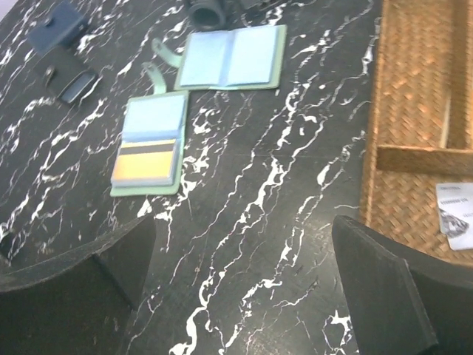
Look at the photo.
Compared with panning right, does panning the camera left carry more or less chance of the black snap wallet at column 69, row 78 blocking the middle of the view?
More

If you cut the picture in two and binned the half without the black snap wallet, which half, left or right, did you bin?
Right

